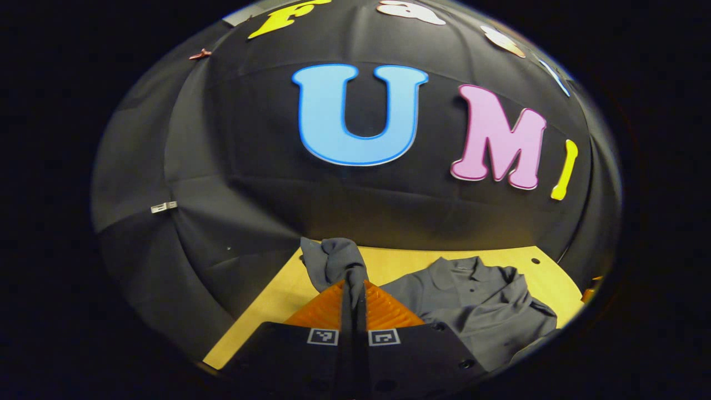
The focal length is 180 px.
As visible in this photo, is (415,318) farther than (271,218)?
No

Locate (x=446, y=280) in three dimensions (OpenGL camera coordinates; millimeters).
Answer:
(271, -259, -433)

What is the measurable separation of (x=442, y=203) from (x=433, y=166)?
0.13m

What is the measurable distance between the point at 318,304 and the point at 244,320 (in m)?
0.36

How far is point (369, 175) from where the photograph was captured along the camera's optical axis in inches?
17.79

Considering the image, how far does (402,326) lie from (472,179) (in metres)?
0.47

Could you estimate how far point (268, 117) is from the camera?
39.3cm

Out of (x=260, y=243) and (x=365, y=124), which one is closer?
(x=365, y=124)

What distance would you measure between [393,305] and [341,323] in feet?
0.13

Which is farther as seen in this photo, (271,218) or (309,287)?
(271,218)

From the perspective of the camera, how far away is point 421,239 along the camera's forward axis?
558mm

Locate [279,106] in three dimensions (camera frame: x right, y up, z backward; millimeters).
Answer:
(-204, 296, -376)

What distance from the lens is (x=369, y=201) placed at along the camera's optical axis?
0.50 metres

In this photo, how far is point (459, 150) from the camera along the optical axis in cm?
38.4

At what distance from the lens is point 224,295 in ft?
1.52

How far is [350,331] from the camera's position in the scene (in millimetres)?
70

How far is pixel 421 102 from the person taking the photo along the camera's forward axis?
0.34 meters
